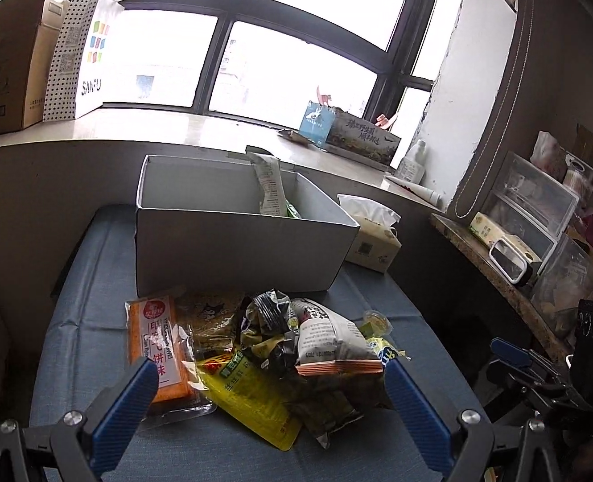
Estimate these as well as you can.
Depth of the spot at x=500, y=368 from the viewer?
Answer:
158 mm.
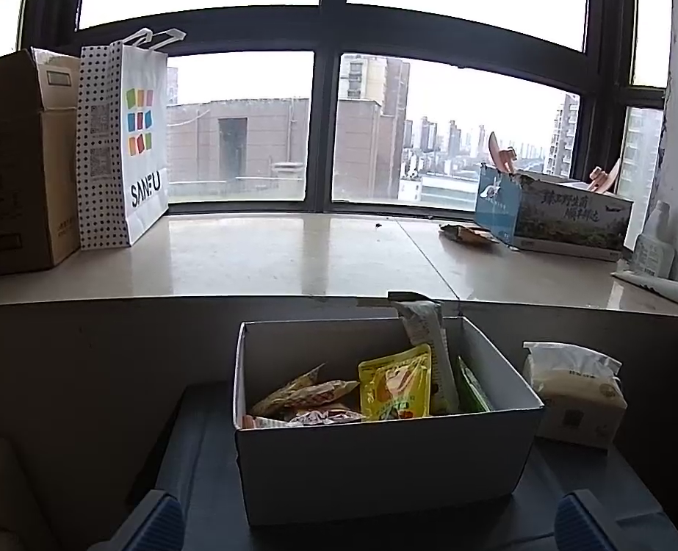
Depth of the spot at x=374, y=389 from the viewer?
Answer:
493 mm.
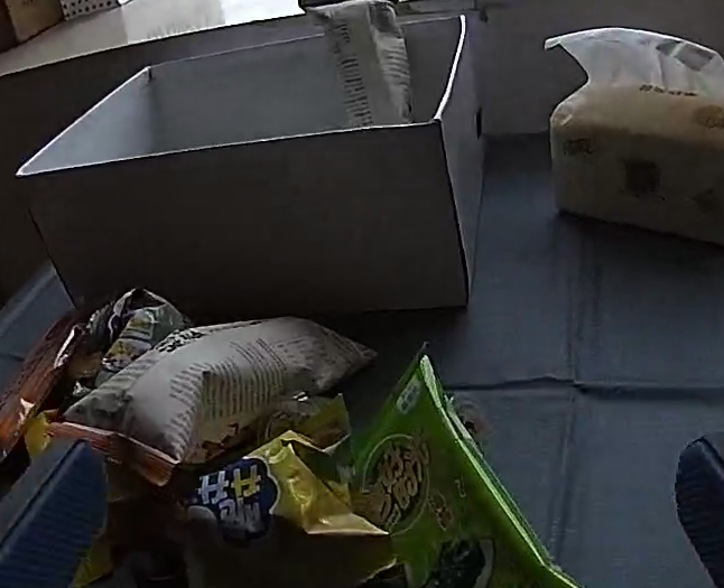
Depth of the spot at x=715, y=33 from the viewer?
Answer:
470 mm.
